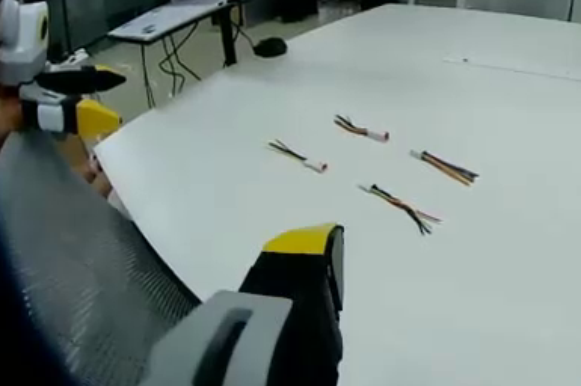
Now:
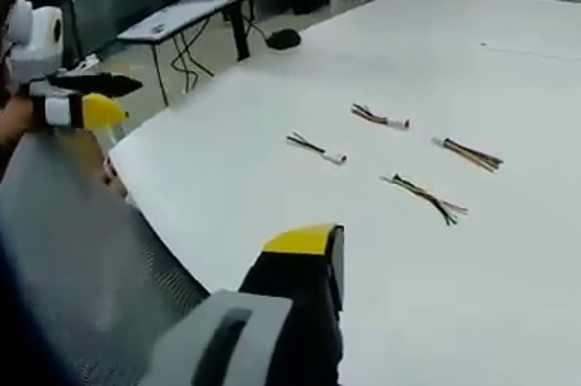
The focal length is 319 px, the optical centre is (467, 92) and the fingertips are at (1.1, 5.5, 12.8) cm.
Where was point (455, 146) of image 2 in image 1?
[432, 159]
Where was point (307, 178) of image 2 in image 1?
[287, 185]
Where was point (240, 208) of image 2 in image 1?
[224, 212]
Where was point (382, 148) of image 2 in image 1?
[361, 158]
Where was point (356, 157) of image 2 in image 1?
[336, 166]
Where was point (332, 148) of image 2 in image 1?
[313, 156]
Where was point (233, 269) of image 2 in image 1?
[217, 276]
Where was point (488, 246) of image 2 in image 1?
[462, 256]
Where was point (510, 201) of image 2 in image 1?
[488, 212]
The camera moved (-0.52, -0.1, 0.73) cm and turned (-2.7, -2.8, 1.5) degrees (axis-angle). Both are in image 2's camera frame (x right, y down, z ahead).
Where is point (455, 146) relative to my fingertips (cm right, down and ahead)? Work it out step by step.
Match in image 1: (432, 159)
Lens distortion: small
Without the rotation = (432, 159) rotated by (2.7, 2.8, -1.5) degrees = (449, 144)
Disparity in x = 449 - 455 = -6 px, too small to triangulate
Depth by eye ≈ 34.1 cm
Right of the camera = (x - centre x) × depth / focal length = (455 - 467) × 34.1 / 319 = -1.3 cm
Down from the camera = (y - centre y) × depth / focal length = (146 - 92) × 34.1 / 319 = 5.8 cm
Offset = (right, down, depth) - fingertips = (-1.3, 5.8, 34.1) - (1.1, 5.5, 12.8) = (-2.4, 0.3, 21.3) cm
Between the fingers? no
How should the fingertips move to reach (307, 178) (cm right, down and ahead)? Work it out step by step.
Match in image 1: (287, 185)
Lens distortion: too large to triangulate
Depth by eye ≈ 28.7 cm
Right of the camera ≈ -16.3 cm
Down from the camera ≈ 8.8 cm
Offset = (right, down, depth) - fingertips = (-16.3, 8.8, 28.7) - (1.1, 5.5, 12.8) = (-17.4, 3.3, 15.9) cm
Between the fingers? no
